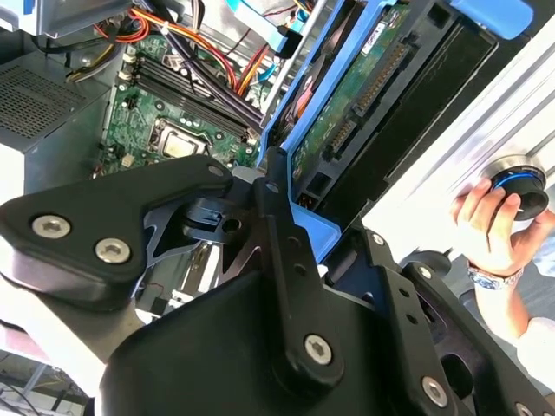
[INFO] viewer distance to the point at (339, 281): 0.13 metres.
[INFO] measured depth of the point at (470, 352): 0.09 metres.
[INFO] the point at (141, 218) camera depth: 0.08 metres.
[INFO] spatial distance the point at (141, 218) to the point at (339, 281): 0.07 metres.
